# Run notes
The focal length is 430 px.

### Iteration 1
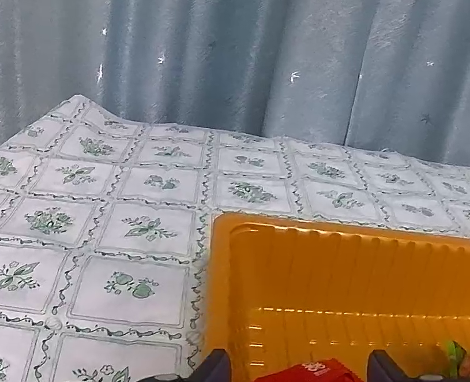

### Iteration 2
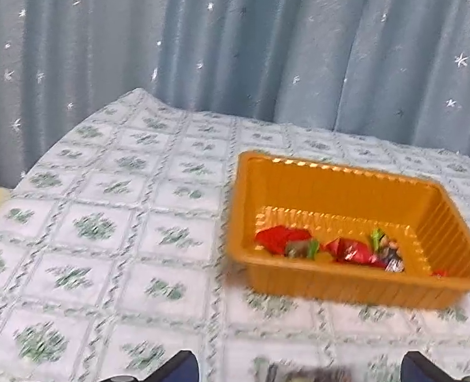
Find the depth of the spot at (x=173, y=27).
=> 0.846m
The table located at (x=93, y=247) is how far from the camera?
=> 0.448m
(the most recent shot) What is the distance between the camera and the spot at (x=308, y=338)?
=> 0.368m
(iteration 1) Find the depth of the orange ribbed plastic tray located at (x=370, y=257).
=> 0.299m
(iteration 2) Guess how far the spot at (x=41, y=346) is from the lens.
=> 0.323m
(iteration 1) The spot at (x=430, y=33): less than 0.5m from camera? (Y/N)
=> N
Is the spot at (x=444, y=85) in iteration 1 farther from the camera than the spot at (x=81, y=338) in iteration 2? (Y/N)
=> Y
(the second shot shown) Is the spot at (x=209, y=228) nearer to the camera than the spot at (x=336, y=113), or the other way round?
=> The spot at (x=209, y=228)
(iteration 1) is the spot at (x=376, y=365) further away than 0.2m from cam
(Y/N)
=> N
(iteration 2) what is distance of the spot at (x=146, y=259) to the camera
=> 0.442m
